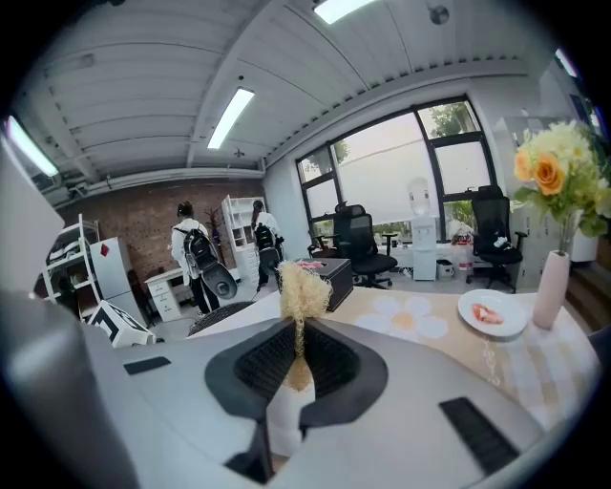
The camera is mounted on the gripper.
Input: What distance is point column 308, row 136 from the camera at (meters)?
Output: About 2.385 meters.
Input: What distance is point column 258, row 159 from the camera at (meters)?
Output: About 3.298 meters.
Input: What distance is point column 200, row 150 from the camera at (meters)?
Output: About 2.135 meters.
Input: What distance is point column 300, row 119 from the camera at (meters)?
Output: About 2.117 meters.
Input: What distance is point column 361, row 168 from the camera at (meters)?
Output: About 2.273 meters.
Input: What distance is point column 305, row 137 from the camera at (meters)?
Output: About 2.428 meters.
